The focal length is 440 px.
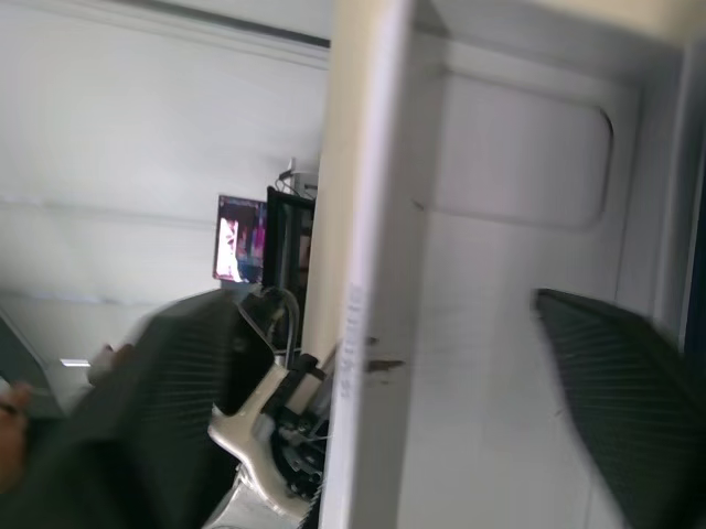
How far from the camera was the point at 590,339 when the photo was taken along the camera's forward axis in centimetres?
8.0

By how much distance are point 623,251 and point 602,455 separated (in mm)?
64

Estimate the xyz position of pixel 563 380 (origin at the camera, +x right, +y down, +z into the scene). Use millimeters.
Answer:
(45, 24, 90)

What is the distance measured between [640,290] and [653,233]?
15 millimetres

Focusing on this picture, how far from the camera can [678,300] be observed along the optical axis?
0.342ft

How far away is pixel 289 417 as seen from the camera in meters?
0.195

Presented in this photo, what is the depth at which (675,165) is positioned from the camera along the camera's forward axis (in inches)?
4.09

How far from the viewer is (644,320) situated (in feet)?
0.246

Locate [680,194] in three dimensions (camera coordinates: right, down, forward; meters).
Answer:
(0.080, -0.017, 0.104)

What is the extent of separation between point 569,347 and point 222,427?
0.494 feet

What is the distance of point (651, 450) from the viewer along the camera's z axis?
0.212 feet

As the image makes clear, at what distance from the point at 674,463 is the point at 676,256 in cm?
6.2

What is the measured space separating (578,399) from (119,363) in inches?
3.21

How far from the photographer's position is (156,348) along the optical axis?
0.067m

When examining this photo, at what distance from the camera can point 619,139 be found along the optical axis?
11.9cm

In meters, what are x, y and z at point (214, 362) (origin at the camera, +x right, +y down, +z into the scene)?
(-0.025, 0.018, 0.082)

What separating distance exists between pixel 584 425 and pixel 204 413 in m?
0.070

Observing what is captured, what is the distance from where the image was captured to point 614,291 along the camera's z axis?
12.4 centimetres
